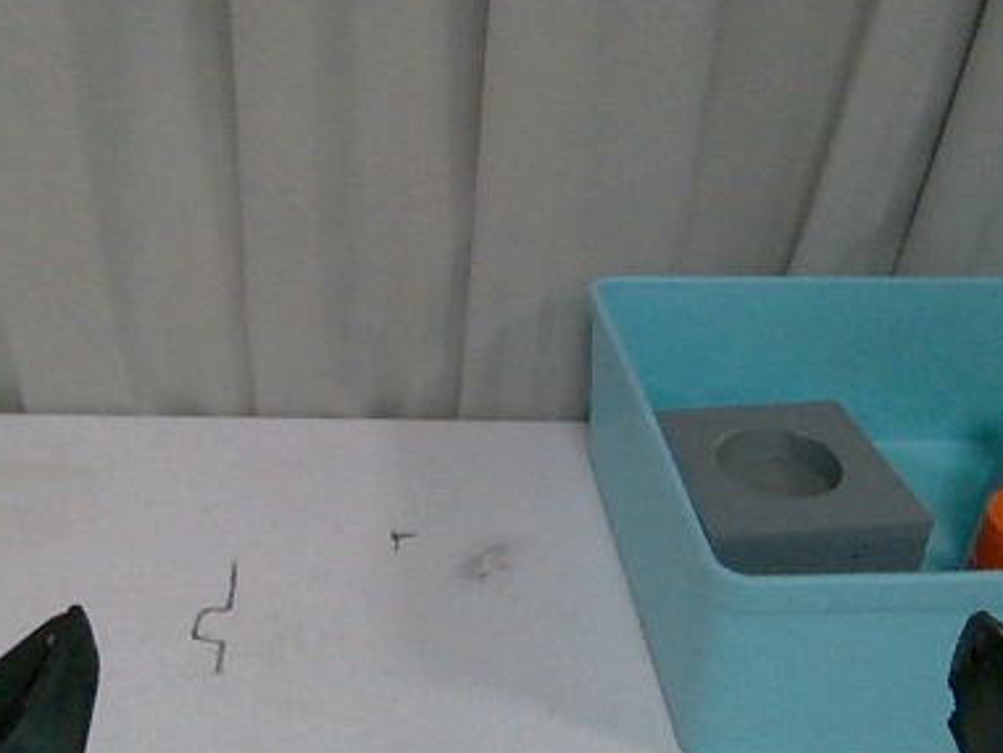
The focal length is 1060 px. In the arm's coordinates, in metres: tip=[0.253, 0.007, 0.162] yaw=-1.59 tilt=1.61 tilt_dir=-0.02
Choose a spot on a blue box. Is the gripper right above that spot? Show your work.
Blue box: at (785, 670)
Spot straight below the gripper: below the image
Gap right in the image ≈ 0.130 m
Gap up in the image ≈ 0.201 m
Image right, in the arm's axes = (cos(yaw), sin(yaw)) = (cos(-1.59), sin(-1.59)) = (-0.019, -1.000)
Image up, in the arm's axes = (-sin(yaw), cos(yaw)) = (1.000, -0.019)
Move = gap right × image right + gap up × image up = 0.130 × (-0.019, -1.000) + 0.201 × (1.000, -0.019) = (0.199, -0.134) m
Goal = tip + move = (0.253, 0.007) + (0.199, -0.134) = (0.452, -0.127) m
Length of the move = √(0.199² + (-0.134)²) = 0.240 m
Lined up (within 0.02 m)? 0.240 ≥ 0.02, so no
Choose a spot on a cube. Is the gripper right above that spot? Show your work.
Cube: at (791, 485)
Spot straight below the gripper: below the image
Gap right in the image ≈ 0.157 m
Gap up in the image ≈ 0.291 m
Image right, in the arm's axes = (cos(yaw), sin(yaw)) = (cos(-1.59), sin(-1.59)) = (-0.019, -1.000)
Image up, in the arm's axes = (-sin(yaw), cos(yaw)) = (1.000, -0.019)
Move = gap right × image right + gap up × image up = 0.157 × (-0.019, -1.000) + 0.291 × (1.000, -0.019) = (0.288, -0.163) m
Goal = tip + move = (0.253, 0.007) + (0.288, -0.163) = (0.541, -0.156) m
Length of the move = √(0.288² + (-0.163)²) = 0.331 m
Lined up (within 0.02 m)? 0.331 ≥ 0.02, so no
